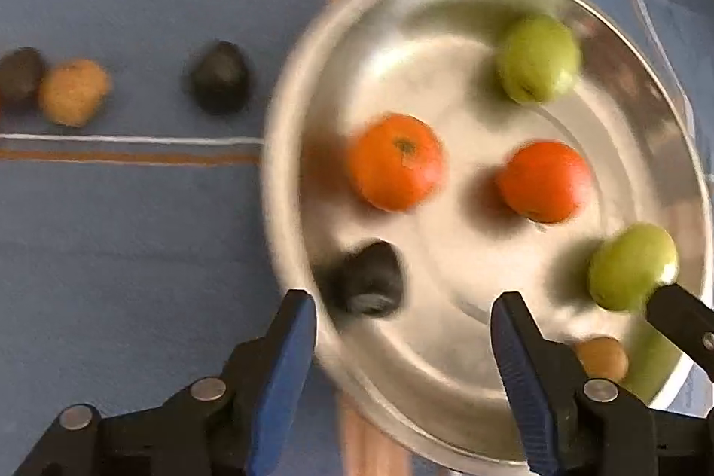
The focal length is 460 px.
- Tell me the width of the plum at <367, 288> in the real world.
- It's about 2.3 centimeters across.
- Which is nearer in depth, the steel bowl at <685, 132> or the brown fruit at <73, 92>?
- The brown fruit is closer.
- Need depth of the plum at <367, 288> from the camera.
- Roughly 15.3 centimeters.
